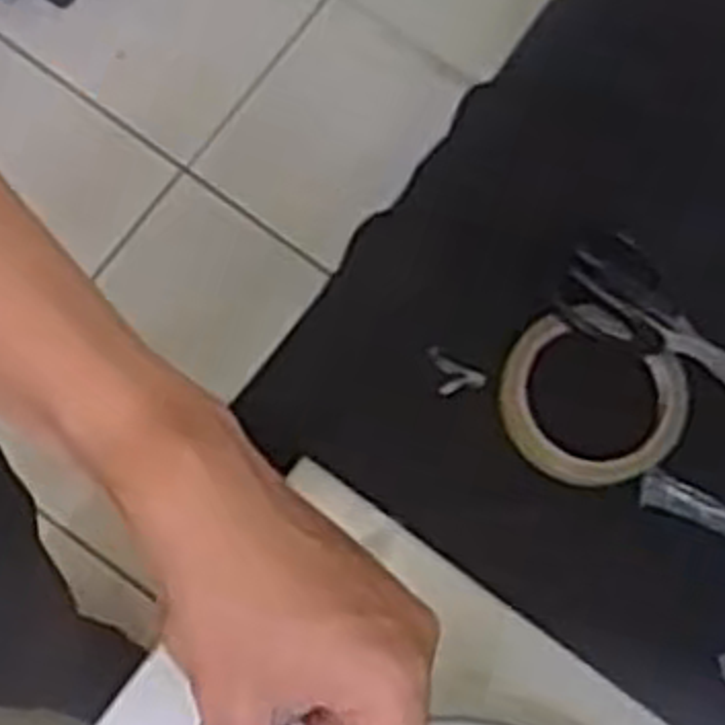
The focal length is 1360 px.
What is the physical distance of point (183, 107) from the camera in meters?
1.491

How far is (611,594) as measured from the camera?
719 millimetres

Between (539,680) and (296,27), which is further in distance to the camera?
(296,27)

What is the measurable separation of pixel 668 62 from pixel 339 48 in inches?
30.46

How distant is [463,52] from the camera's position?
1507 mm

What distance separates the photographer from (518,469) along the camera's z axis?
0.732 m

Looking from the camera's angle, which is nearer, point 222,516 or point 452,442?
point 222,516

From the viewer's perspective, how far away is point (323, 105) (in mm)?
1492

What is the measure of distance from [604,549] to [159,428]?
0.372 meters

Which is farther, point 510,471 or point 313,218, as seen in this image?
point 313,218

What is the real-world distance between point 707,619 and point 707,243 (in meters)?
0.199

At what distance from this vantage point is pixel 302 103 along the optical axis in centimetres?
149.2

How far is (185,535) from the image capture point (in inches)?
16.31

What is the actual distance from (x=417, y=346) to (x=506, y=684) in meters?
0.184

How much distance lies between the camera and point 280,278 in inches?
58.24

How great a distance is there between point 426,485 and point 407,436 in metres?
0.028

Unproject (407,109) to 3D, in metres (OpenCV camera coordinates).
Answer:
(0.046, -0.268, 1.490)

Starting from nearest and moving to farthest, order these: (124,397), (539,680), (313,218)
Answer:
(124,397) < (539,680) < (313,218)

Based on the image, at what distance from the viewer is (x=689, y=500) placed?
73.7 cm

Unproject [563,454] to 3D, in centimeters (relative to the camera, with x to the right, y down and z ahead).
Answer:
(10.5, 4.9, 73.1)

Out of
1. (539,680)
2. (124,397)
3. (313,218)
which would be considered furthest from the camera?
(313,218)

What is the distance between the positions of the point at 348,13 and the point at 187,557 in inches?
47.66

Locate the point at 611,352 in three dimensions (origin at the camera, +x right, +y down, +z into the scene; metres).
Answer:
(0.131, -0.005, 0.744)
